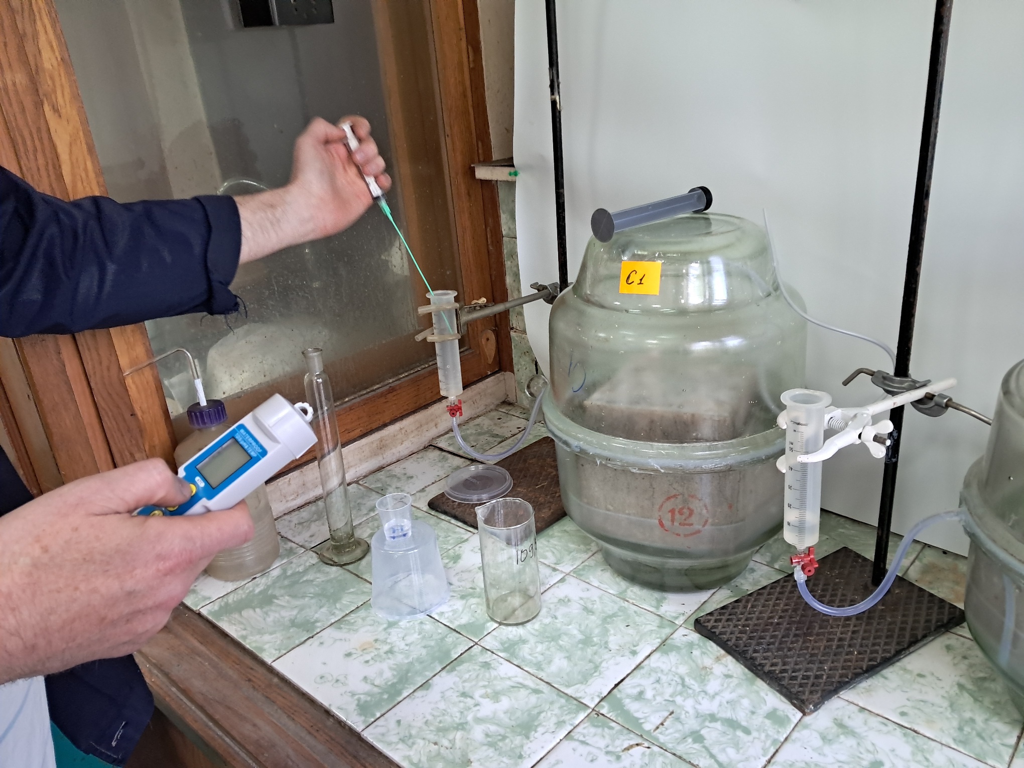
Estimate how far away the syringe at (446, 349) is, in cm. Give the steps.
Endpoints: (443, 290), (452, 396)
Real size: about 13.6 cm
Size in pixels = sqrt((452 - 443)^2 + (396 - 290)^2) = 106 px
Focal length: about 800 px
Depth = focal length * real size / size in pixels = 800 * 13.6 / 106 = 102.6 cm
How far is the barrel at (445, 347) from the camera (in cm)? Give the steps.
Endpoints: (443, 289), (453, 397)
Real size: about 13.7 cm
Size in pixels = sqrt((453 - 443)^2 + (397 - 289)^2) = 108 px
Depth = focal length * real size / size in pixels = 800 * 13.7 / 108 = 101.5 cm
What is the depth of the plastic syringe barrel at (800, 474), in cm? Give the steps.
Endpoints: (806, 388), (792, 545)
Real size: about 13.3 cm
Size in pixels = sqrt((806 - 792)^2 + (545 - 388)^2) = 158 px
Depth = focal length * real size / size in pixels = 800 * 13.3 / 158 = 67.3 cm
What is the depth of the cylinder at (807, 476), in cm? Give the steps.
Endpoints: (806, 389), (791, 545)
Real size: about 13.3 cm
Size in pixels = sqrt((806 - 791)^2 + (545 - 389)^2) = 157 px
Depth = focal length * real size / size in pixels = 800 * 13.3 / 157 = 67.8 cm
